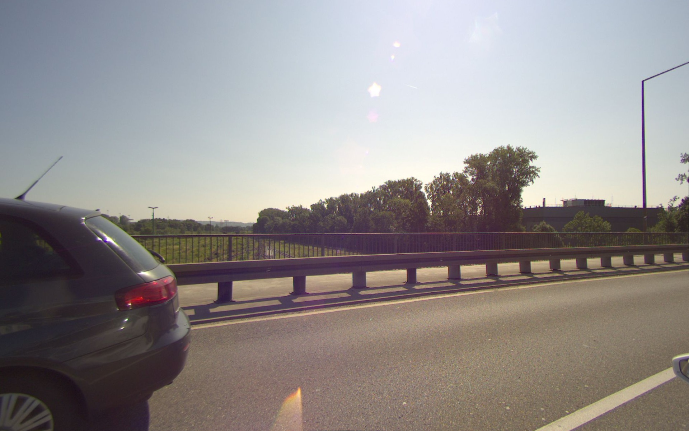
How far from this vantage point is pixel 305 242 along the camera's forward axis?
9578 mm

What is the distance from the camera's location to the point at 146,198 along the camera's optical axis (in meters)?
2.71

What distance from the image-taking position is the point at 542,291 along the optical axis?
721cm

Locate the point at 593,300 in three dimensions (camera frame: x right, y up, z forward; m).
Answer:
(4.53, -1.45, 6.49)

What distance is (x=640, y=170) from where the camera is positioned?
18.0 meters

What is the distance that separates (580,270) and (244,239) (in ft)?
33.7

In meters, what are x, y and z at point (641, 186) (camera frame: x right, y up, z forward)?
(14.89, 1.54, 17.90)

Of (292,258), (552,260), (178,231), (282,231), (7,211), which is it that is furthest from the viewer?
(552,260)

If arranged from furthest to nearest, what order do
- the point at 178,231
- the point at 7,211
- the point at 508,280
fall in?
the point at 508,280, the point at 178,231, the point at 7,211

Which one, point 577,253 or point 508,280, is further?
point 577,253

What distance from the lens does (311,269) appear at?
6.33 metres

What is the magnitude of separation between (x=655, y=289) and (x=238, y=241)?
9278mm

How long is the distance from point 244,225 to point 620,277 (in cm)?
1041

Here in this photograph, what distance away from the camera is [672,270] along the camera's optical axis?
10.5m

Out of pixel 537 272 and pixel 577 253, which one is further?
pixel 577 253

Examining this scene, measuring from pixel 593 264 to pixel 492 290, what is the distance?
19.6ft

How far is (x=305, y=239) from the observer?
955 cm

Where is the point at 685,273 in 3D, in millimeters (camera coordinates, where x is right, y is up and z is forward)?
(9692, -1525, 10103)

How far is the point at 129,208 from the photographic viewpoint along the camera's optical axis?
239 cm

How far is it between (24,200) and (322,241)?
7.78 m

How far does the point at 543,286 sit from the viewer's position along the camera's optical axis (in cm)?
784

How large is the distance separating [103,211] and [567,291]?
8233 millimetres

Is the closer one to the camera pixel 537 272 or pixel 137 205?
pixel 137 205
